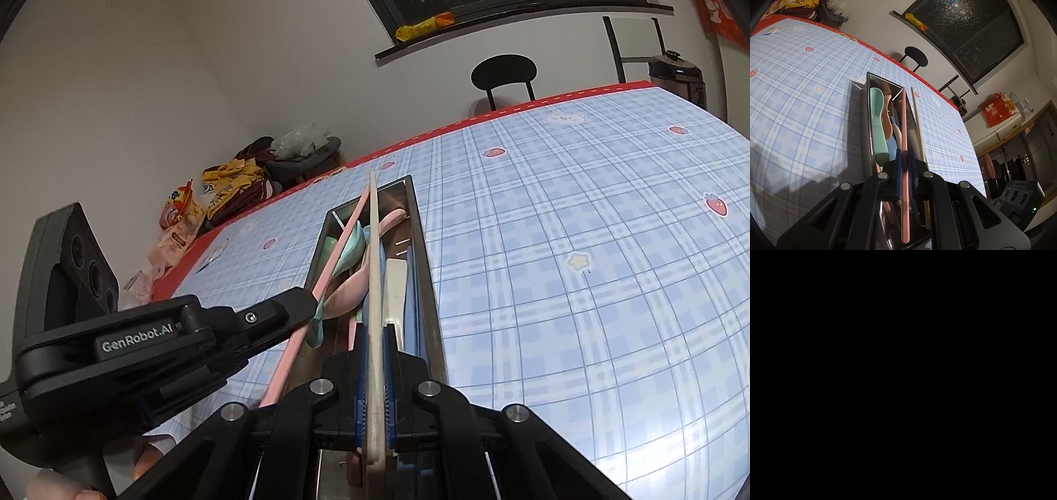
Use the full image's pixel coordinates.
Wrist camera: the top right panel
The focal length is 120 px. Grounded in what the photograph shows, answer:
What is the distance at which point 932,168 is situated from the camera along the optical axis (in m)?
0.24

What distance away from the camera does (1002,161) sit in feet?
7.66

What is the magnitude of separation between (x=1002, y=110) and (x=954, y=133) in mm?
1575

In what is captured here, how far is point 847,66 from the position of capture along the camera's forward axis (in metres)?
0.24

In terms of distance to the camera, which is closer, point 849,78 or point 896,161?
point 896,161

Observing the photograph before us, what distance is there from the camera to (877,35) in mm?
873

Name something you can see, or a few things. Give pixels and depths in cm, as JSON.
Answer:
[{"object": "long steel tray", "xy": [867, 107], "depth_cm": 16.0}, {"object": "pink chopstick", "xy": [904, 123], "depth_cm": 15.7}, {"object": "black chair", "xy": [917, 56], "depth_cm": 93.3}, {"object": "orange box", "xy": [999, 109], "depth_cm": 135.3}]

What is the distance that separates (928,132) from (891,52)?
1.06 m

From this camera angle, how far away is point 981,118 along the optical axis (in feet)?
5.24

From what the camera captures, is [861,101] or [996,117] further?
[996,117]

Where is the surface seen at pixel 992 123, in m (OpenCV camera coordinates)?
(1.325, -0.001, 1.401)

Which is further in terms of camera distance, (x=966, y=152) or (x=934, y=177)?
(x=966, y=152)

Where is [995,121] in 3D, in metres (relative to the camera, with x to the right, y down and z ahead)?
(1.365, -0.032, 1.363)

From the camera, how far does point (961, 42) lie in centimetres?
105.2

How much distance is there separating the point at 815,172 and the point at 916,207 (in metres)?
0.15

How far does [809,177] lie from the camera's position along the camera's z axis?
0.306 ft

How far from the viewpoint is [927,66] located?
3.956ft

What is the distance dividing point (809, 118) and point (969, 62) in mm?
1766
